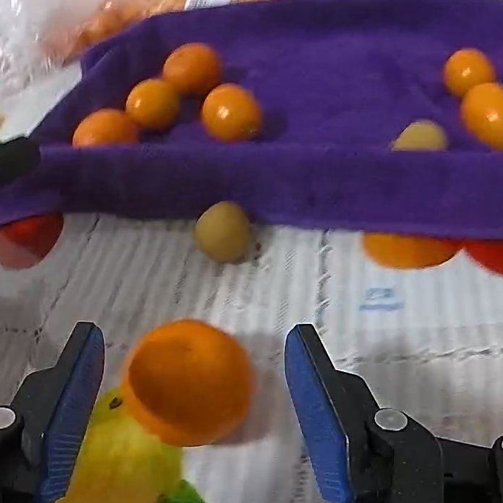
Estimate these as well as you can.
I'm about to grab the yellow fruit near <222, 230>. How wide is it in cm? 2.6 centimetres
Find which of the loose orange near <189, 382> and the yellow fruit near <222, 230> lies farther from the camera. The yellow fruit
